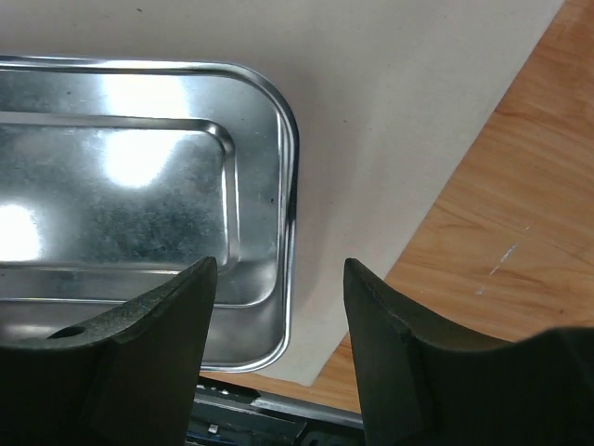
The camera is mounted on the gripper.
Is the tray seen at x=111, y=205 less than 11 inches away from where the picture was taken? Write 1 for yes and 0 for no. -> 1
